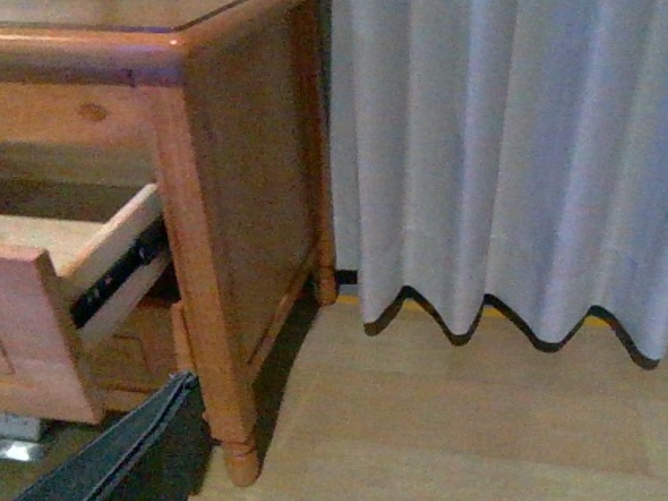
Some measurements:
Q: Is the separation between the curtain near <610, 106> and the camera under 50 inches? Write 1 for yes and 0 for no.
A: 1
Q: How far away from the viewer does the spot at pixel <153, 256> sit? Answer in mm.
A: The camera is 575 millimeters from the spot at pixel <153, 256>.
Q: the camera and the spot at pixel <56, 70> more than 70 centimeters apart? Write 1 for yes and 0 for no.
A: 0
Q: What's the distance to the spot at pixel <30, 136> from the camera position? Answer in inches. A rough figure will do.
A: The camera is 20 inches from the spot at pixel <30, 136>.
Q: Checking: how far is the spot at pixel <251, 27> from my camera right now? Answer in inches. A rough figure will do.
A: 22 inches.
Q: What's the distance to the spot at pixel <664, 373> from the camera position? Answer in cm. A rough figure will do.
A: Somewhere near 83 centimeters.
